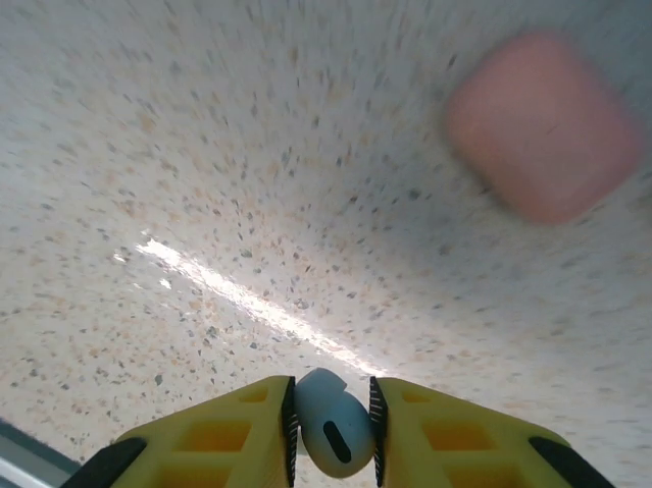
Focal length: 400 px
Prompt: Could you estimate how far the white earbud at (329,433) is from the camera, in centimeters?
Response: 8.1 cm

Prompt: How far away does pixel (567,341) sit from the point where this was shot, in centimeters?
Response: 15.2 cm

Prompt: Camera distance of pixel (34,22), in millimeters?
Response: 159 mm

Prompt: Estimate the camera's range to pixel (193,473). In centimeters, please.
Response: 5.6 cm

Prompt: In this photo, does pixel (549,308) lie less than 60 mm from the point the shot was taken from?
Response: No

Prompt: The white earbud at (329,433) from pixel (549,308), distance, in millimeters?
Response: 111 mm

